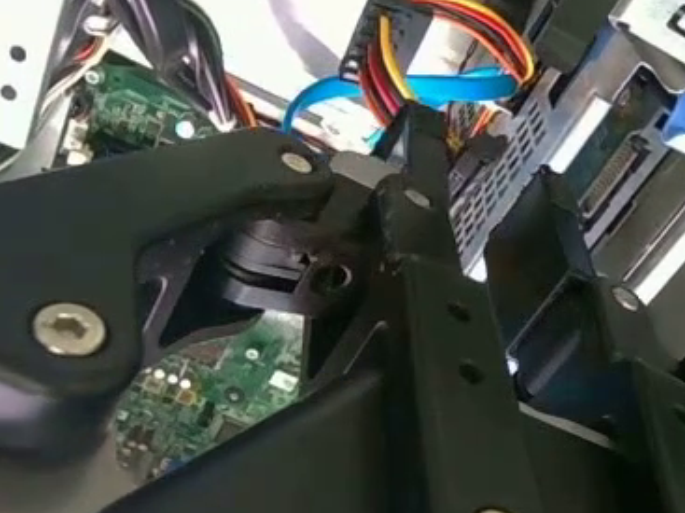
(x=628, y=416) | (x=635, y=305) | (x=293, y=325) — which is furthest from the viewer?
(x=293, y=325)

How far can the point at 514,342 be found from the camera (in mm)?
126

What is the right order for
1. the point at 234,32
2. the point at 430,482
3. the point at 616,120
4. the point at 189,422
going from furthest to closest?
the point at 189,422 > the point at 234,32 > the point at 616,120 > the point at 430,482

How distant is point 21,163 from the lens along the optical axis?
36.4 centimetres

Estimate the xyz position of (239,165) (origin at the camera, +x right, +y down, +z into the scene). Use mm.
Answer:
(-14, -13, 103)

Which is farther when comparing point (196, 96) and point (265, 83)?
point (265, 83)

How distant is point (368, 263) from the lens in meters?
0.109

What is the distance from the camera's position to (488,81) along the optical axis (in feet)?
0.716

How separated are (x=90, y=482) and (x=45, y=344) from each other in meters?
0.013

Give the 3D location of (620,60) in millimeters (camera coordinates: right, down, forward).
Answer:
(68, -48, 174)

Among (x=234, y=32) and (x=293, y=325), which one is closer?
(x=234, y=32)

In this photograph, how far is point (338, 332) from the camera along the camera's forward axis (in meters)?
0.111

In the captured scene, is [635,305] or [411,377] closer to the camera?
[411,377]

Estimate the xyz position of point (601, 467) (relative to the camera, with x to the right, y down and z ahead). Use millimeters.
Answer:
(31, 25, 86)

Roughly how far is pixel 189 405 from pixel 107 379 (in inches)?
14.97

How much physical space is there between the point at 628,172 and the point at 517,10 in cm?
12.7

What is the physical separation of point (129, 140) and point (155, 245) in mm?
274

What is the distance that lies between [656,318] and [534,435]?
225 millimetres

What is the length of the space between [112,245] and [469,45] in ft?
0.812

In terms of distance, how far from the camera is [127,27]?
22.3 centimetres

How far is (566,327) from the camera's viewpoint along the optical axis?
0.378ft

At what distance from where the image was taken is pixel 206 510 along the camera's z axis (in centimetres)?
6.4

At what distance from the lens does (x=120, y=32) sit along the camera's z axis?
0.322 metres
